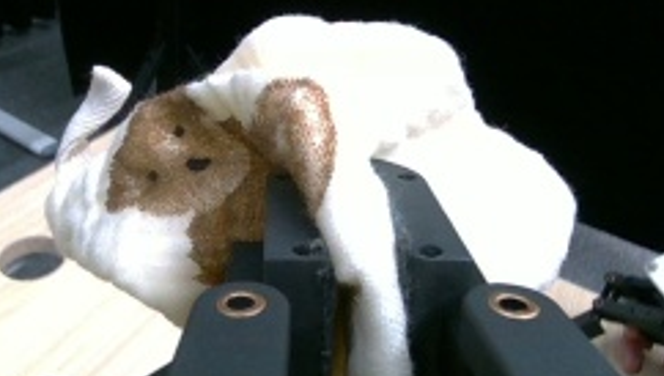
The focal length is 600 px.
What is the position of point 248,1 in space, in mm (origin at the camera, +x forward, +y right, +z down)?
(1506, -216, -480)

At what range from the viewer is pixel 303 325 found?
0.267 ft

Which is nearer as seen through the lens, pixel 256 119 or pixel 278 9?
pixel 256 119

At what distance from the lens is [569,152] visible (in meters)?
1.256

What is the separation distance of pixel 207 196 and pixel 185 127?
1.5 cm

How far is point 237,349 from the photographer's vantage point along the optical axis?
2.51 inches

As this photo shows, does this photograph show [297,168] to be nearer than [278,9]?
Yes

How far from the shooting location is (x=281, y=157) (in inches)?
3.94

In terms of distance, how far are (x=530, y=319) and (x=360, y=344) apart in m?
0.024

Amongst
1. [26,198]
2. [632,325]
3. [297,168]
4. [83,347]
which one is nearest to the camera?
[297,168]

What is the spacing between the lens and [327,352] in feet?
0.275

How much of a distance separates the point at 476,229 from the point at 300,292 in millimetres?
47

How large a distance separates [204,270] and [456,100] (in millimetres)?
68

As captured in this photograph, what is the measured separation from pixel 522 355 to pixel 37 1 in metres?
2.602

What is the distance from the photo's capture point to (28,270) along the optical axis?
0.444m

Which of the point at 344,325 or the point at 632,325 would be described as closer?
the point at 344,325

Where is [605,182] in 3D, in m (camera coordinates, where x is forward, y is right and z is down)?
(1.241, 0.548, -0.012)

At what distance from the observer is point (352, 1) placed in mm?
1354

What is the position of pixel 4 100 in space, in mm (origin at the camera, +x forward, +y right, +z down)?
(1801, -1037, -278)

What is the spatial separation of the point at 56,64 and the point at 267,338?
2.238 meters

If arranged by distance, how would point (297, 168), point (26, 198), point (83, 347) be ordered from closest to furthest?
1. point (297, 168)
2. point (83, 347)
3. point (26, 198)

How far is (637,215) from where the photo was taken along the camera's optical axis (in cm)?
122.9

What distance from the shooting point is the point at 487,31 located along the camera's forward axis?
1.233 m
